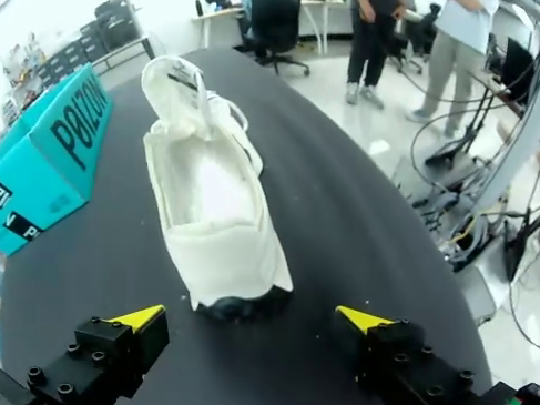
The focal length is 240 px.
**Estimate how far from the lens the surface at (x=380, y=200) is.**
It's roughly 24.8cm from the lens.

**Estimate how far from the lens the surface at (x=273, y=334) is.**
It's roughly 17.7cm from the lens.

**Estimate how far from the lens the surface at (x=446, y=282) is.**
It's roughly 18.4cm from the lens.

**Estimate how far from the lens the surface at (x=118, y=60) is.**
It's roughly 206.8cm from the lens.

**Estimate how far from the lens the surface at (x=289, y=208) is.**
It's roughly 25.1cm from the lens.

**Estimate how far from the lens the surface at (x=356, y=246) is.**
It's roughly 21.8cm from the lens.

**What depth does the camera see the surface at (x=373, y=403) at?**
It's about 12.9cm away.

